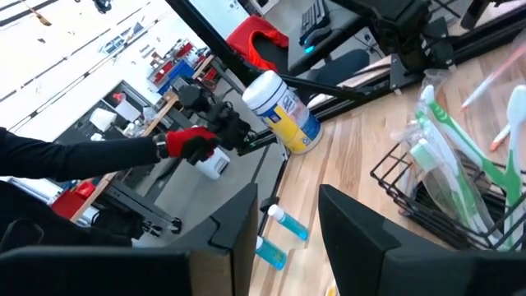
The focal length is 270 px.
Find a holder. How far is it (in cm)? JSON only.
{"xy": [419, 206], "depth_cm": 30.4}
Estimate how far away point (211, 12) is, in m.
4.108
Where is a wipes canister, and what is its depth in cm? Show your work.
Location: (273, 102)
Endpoints: (254, 81), (315, 145)
Span in the image = √((315 − 254)² + (145 − 81)²) = 88 px
Actual span ≈ 22.3 cm
Distance from the camera = focal length × actual span ÷ span in the image = 270 × 22.3 ÷ 88 = 68.4 cm
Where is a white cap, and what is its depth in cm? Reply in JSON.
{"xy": [276, 212], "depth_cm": 48.0}
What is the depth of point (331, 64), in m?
1.575
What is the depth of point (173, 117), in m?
3.393
